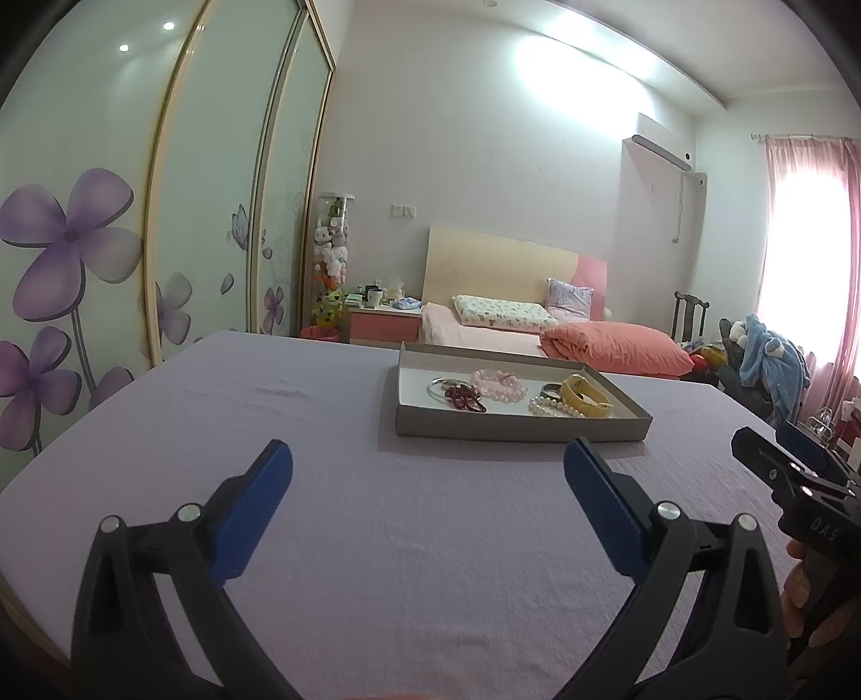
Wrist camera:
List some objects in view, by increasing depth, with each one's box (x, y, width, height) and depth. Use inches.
1. gray shallow box: [396, 344, 256, 99], 12.7 in
2. white pearl bracelet: [528, 397, 55, 21], 16.8 in
3. yellow bangle: [560, 374, 52, 44], 18.0 in
4. pink bead bracelet: [472, 369, 55, 34], 18.5 in
5. pink pillow: [541, 321, 152, 56], 50.6 in
6. white air conditioner: [630, 114, 64, 58], 76.2 in
7. white patterned pillow: [453, 295, 106, 39], 79.1 in
8. pink nightstand: [343, 306, 79, 42], 82.1 in
9. wooden chair: [672, 291, 38, 51], 83.9 in
10. white patterned pillow: [546, 278, 48, 42], 90.7 in

